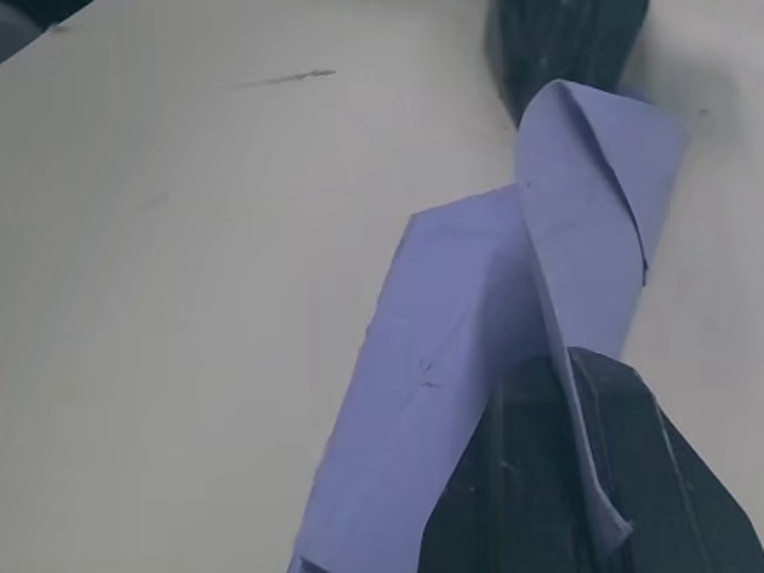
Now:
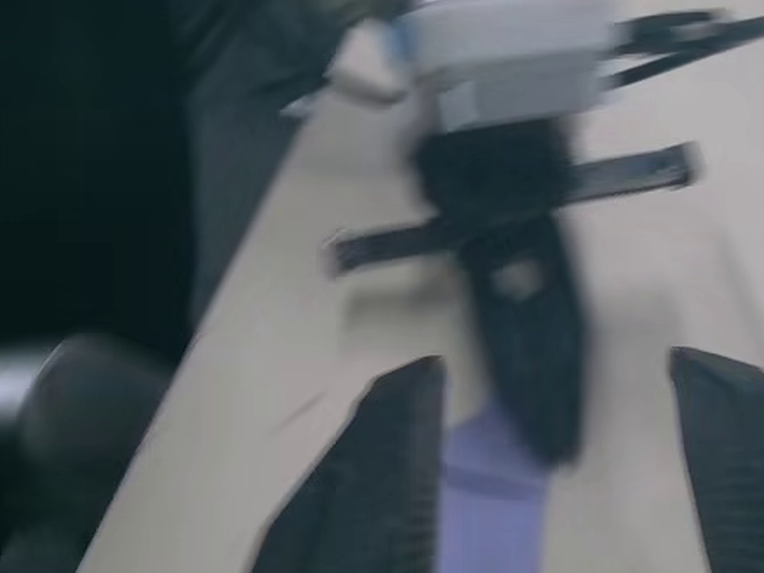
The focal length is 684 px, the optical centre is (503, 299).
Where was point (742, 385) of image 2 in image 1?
on the gripper
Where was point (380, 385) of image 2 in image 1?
on the gripper
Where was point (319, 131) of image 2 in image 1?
out of view
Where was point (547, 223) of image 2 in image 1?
moved
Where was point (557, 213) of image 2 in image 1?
moved
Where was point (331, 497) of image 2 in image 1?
on the gripper
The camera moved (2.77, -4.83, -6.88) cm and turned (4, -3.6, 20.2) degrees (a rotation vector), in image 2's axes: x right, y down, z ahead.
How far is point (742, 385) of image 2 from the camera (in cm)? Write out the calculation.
Match in image 1: it moves with the camera, so can't triangulate
Estimated depth ≈ 8.0 cm
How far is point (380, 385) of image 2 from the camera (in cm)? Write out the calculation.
Match in image 1: it moves with the camera, so can't triangulate
Estimated depth ≈ 8.5 cm
